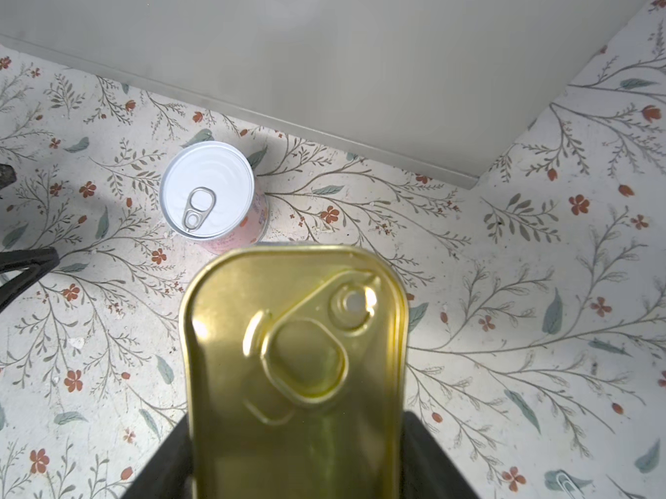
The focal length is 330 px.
### How far away from the viewer does the paper clip at (568, 488) sit?
258 millimeters.

### Depth estimate for the point at (289, 132), please.
316 millimeters.

### What's the camera depth reading for the point at (651, 86)?
320 millimeters.

### Would the point at (331, 87) be farther from the viewpoint than the point at (36, 137)?
No.

